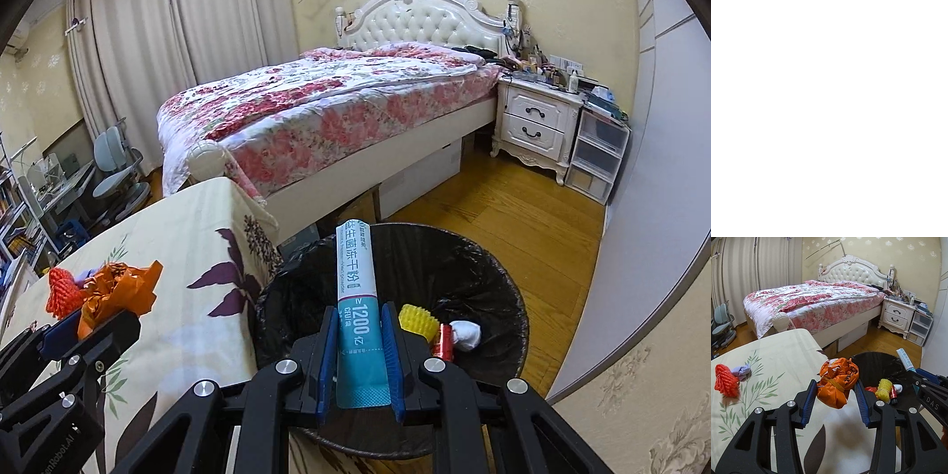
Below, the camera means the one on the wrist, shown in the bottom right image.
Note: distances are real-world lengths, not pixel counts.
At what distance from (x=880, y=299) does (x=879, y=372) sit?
4.860ft

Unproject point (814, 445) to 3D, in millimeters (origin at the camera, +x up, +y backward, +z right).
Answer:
(-129, -121, -25)

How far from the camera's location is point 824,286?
5.829 ft

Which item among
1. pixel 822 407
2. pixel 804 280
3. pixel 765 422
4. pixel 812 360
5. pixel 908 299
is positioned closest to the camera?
pixel 765 422

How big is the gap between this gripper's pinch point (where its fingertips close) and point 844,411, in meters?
0.072

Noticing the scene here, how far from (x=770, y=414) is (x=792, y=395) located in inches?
4.87

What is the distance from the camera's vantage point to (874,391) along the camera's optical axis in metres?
0.339

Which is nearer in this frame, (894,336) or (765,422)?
(765,422)

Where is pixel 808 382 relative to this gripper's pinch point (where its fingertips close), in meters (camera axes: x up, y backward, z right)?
(-0.019, -0.080, -0.049)

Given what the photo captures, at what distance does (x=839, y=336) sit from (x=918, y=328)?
136.3 centimetres

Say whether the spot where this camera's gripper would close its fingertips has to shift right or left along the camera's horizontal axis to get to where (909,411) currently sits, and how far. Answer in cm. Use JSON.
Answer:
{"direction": "right", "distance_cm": 4.9}

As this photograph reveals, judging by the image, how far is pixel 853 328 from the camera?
120.7cm

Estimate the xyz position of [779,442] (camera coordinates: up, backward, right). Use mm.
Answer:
(-45, -41, -27)

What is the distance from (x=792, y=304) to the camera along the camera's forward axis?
0.631 meters

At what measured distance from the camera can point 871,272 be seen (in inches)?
64.77

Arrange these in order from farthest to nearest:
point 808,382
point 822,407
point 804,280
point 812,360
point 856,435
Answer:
point 804,280 > point 812,360 > point 808,382 > point 822,407 > point 856,435

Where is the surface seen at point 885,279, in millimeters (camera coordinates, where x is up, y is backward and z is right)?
(1421, -1544, 1020)

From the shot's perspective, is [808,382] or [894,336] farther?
[894,336]

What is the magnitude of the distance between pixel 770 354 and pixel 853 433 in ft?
0.878

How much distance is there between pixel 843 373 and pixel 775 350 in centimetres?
24.4

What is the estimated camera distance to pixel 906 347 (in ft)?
4.598

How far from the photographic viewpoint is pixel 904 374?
1.116 feet

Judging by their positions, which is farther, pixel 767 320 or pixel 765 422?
pixel 767 320

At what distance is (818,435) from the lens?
0.135 metres

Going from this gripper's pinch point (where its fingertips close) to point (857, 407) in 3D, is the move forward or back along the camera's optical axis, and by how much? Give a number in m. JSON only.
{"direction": "forward", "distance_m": 0.044}

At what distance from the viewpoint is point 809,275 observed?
2.745 meters

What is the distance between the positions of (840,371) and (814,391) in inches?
1.29
